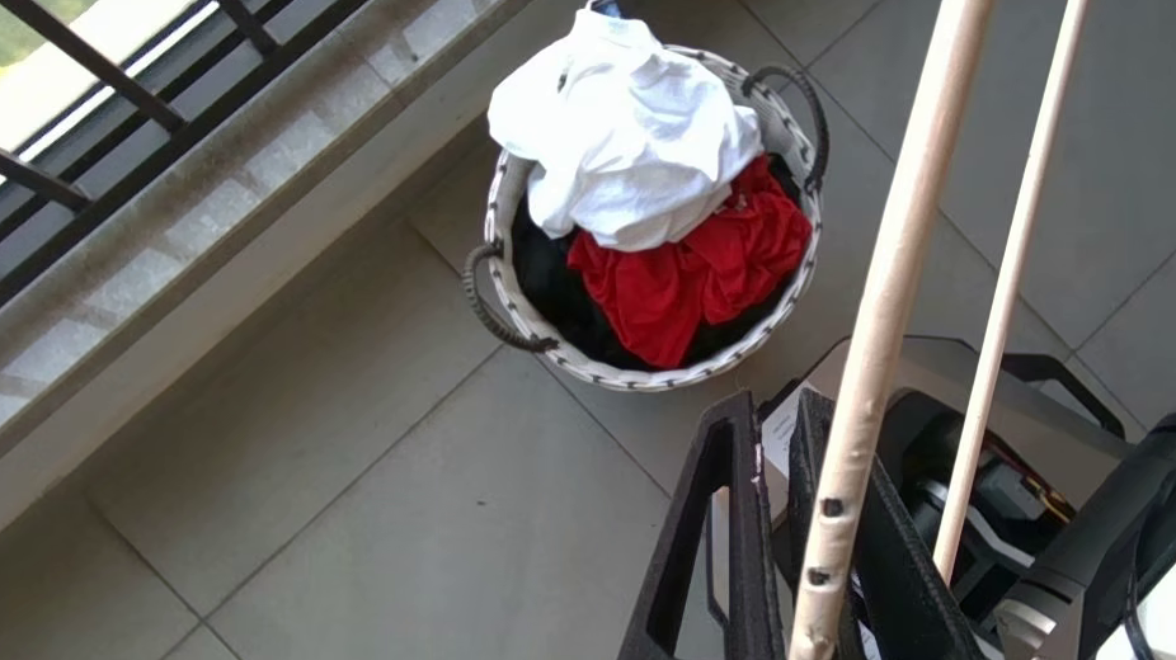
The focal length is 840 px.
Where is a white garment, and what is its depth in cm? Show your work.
Position in the image: (612, 109)
Endpoints: (535, 57), (699, 221)
Apparent size = sqrt((699 - 535)**2 + (221 - 57)**2) = 232 px
Real size ~ 23.7 cm
Depth = focal length * real size / apparent size = 840 * 23.7 / 232 = 85.8 cm
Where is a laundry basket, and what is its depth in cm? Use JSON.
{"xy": [532, 335], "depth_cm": 88.5}
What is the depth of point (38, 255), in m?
0.852
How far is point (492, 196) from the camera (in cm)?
88.1
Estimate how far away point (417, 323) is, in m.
1.190
